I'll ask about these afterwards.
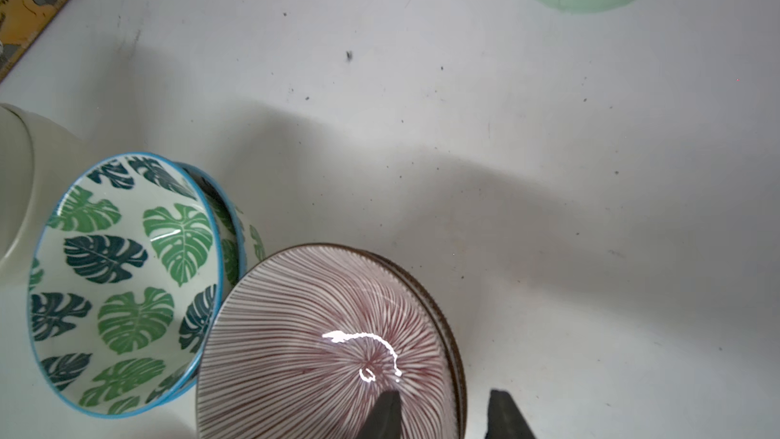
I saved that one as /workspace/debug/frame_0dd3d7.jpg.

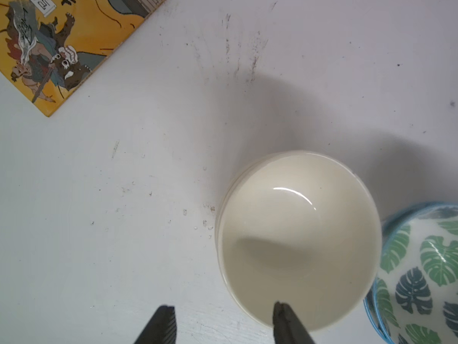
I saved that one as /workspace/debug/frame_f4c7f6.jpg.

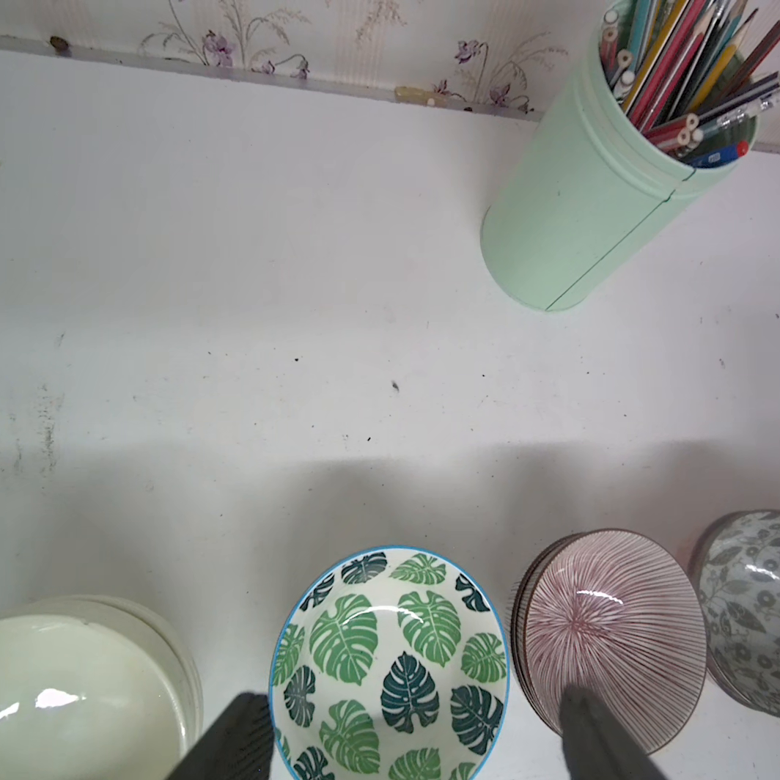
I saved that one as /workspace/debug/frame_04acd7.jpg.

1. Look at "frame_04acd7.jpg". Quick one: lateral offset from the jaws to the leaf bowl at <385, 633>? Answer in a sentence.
For the fingers to line up with the leaf bowl at <385, 633>, the hand should shift 2 cm to the left.
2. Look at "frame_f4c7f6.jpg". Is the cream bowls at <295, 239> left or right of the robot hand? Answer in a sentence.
The lateral correction needed for the cream bowls at <295, 239> is to the right.
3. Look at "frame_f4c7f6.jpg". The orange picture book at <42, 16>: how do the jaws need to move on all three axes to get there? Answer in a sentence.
Measured from the fingertips in the gripper frame, the orange picture book at <42, 16> lies 17 cm to the left, 10 cm up and 20 cm forward.
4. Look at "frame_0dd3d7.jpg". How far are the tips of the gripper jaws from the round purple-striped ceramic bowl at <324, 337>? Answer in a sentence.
Measured at the fingertips, my distance to the round purple-striped ceramic bowl at <324, 337> is 9 cm.
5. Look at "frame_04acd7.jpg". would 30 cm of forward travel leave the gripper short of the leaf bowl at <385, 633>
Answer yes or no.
no
